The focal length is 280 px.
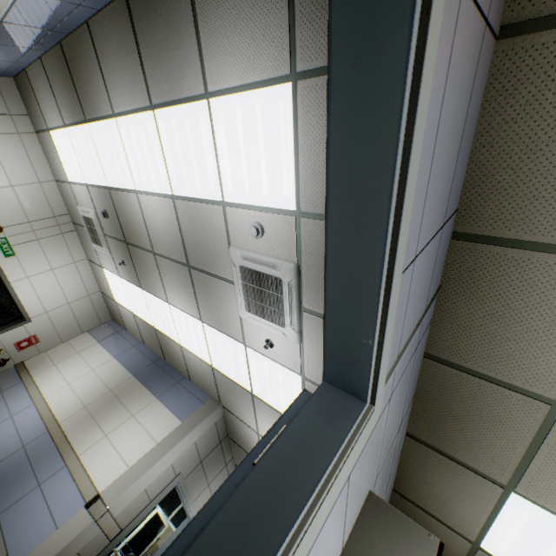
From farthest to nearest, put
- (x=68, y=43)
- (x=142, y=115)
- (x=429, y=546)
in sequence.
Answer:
1. (x=68, y=43)
2. (x=142, y=115)
3. (x=429, y=546)

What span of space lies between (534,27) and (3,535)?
7.25 m

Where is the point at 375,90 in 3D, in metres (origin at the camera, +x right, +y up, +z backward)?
(0.24, 0.45, -0.67)

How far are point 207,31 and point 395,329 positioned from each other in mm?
2781

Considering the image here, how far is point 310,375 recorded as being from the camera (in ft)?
10.8

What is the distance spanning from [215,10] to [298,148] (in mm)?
1258

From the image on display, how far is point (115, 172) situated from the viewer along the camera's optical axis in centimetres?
442

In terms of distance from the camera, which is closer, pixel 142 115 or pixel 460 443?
pixel 460 443

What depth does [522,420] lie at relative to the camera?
1.96m

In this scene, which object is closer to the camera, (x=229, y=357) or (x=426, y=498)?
(x=426, y=498)

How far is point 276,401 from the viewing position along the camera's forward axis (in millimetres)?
4043

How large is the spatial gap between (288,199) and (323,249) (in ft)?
1.79

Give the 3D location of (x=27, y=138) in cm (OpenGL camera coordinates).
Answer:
(-543, 302, -602)

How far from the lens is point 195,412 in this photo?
5.32m

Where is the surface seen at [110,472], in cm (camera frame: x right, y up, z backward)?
(-269, -312, -447)

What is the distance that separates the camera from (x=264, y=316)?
10.9ft

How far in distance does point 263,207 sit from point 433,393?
2.24 m

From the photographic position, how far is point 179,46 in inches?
102

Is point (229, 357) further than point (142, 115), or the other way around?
point (229, 357)

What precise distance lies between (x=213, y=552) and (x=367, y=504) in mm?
1339

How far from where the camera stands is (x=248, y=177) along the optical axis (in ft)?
8.78

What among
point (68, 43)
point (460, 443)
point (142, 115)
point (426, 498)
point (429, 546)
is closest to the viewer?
point (429, 546)

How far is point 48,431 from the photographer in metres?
5.19
